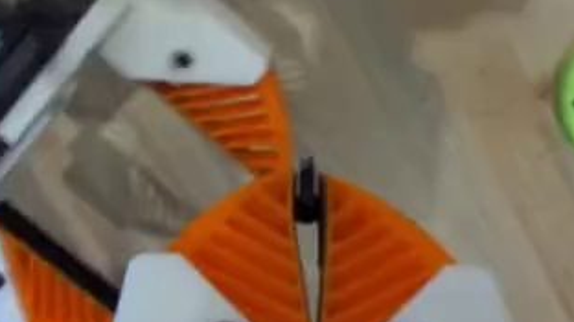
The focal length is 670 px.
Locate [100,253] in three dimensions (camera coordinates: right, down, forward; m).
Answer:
(-0.130, 0.065, 0.474)

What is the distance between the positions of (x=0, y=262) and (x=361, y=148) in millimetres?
238

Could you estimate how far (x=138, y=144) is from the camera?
0.452 m

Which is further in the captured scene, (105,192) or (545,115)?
(105,192)

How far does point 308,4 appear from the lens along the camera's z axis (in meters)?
0.422

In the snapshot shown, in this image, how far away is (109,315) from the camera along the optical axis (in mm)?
305

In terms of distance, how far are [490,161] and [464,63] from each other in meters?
0.068

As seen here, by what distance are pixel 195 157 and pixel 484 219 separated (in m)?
0.200

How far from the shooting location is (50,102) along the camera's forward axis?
25.3 centimetres

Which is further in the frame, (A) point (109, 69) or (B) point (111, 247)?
(B) point (111, 247)

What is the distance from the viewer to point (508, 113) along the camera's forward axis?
43.4 centimetres

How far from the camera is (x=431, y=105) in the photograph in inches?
17.14

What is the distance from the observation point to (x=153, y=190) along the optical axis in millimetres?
460

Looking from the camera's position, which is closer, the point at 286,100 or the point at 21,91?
the point at 21,91

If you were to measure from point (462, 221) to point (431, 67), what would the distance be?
10.8 centimetres

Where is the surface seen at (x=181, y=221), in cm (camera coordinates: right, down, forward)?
(-7.3, 4.2, 46.5)

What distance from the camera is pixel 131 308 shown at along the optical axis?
147 mm

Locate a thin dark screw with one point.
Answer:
[308, 194]
